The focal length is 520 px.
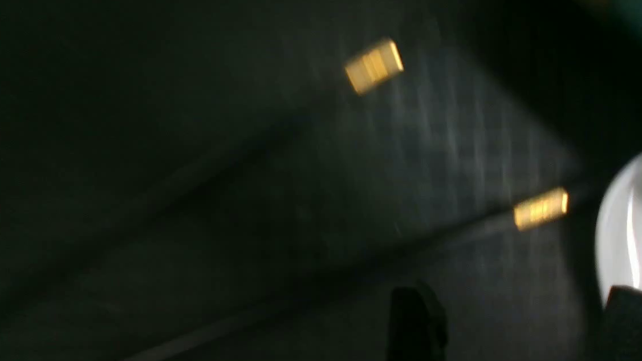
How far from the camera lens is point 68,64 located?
19.8cm

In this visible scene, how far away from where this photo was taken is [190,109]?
0.663 ft

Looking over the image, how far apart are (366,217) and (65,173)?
0.12m

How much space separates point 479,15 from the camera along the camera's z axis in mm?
205

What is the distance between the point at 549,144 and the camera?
0.21m

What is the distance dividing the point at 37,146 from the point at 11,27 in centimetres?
4.5

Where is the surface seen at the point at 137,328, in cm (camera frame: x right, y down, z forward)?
(-7.4, 5.9, 20.7)

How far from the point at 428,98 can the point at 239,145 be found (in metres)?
0.08

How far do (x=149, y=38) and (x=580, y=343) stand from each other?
215 mm

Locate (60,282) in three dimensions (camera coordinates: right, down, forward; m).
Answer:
(-0.103, 0.040, 0.204)

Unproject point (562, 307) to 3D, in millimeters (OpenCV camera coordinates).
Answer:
(99, 52, 213)

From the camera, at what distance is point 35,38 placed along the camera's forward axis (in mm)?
197

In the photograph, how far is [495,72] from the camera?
0.679ft

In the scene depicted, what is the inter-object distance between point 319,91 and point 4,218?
131mm

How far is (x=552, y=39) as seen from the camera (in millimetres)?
208

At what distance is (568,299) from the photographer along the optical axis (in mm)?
213

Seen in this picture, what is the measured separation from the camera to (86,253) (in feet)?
0.67

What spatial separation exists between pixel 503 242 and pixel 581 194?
3.8cm
